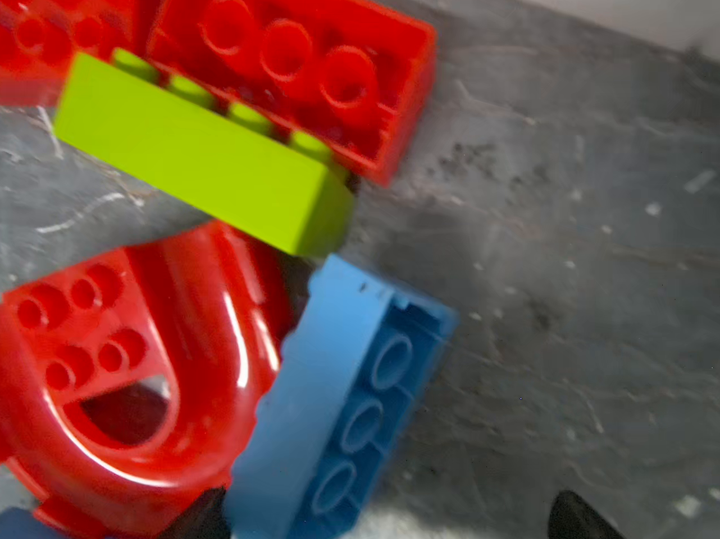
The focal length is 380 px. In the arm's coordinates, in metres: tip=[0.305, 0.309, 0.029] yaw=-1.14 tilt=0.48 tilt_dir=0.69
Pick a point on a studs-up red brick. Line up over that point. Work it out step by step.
Studs-up red brick: at (9, 26)
Going straight down, the gripper lands at: (395, 473)
Error right in the image ~ -0.102 m
Error up in the image ~ 0.118 m
Image right, in the arm's axes = (cos(yaw), sin(yaw)) = (cos(-1.14), sin(-1.14)) = (0.418, -0.909)
Image up, in the arm's axes = (-sin(yaw), cos(yaw)) = (0.909, 0.418)
Move = error right * image right + error up * image up = -0.102 * (0.418, -0.909) + 0.118 * (0.909, 0.418) = (0.065, 0.142) m
Goal = tip + move = (0.305, 0.309) + (0.065, 0.142) = (0.370, 0.451) m
Length of the move = sqrt(0.065**2 + 0.142**2) = 0.156 m
Lined up to begin with (within 0.02 m)? 0.156 >= 0.02, so no
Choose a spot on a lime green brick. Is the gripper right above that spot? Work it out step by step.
Lime green brick: at (202, 153)
Going straight down, the gripper lands at: (395, 473)
Error right in the image ~ -0.039 m
Error up in the image ~ 0.078 m
Image right, in the arm's axes = (cos(yaw), sin(yaw)) = (cos(-1.14), sin(-1.14)) = (0.418, -0.909)
Image up, in the arm's axes = (-sin(yaw), cos(yaw)) = (0.909, 0.418)
Move = error right * image right + error up * image up = -0.039 * (0.418, -0.909) + 0.078 * (0.909, 0.418) = (0.055, 0.068) m
Goal = tip + move = (0.305, 0.309) + (0.055, 0.068) = (0.360, 0.377) m
Length of the move = sqrt(0.055**2 + 0.068**2) = 0.087 m
Lined up (within 0.02 m)? 0.087 >= 0.02, so no
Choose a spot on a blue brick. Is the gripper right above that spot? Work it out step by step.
Blue brick: at (342, 399)
Going straight down, the gripper lands at: (395, 473)
Error right in the image ~ -0.006 m
Error up in the image ~ 0.030 m
Image right, in the arm's axes = (cos(yaw), sin(yaw)) = (cos(-1.14), sin(-1.14)) = (0.418, -0.909)
Image up, in the arm's axes = (-sin(yaw), cos(yaw)) = (0.909, 0.418)
Move = error right * image right + error up * image up = -0.006 * (0.418, -0.909) + 0.030 * (0.909, 0.418) = (0.025, 0.018) m
Goal = tip + move = (0.305, 0.309) + (0.025, 0.018) = (0.330, 0.327) m
Length of the move = sqrt(0.025**2 + 0.018**2) = 0.031 m
Lined up (within 0.02 m)? 0.031 >= 0.02, so no
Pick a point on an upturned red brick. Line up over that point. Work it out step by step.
Upturned red brick: at (296, 61)
Going straight down, the gripper lands at: (395, 473)
Error right in the image ~ -0.022 m
Error up in the image ~ 0.104 m
Image right, in the arm's axes = (cos(yaw), sin(yaw)) = (cos(-1.14), sin(-1.14)) = (0.418, -0.909)
Image up, in the arm's axes = (-sin(yaw), cos(yaw)) = (0.909, 0.418)
Move = error right * image right + error up * image up = -0.022 * (0.418, -0.909) + 0.104 * (0.909, 0.418) = (0.085, 0.063) m
Goal = tip + move = (0.305, 0.309) + (0.085, 0.063) = (0.390, 0.372) m
Length of the move = sqrt(0.085**2 + 0.063**2) = 0.106 m
Lined up to begin with (within 0.02 m)? 0.106 >= 0.02, so no
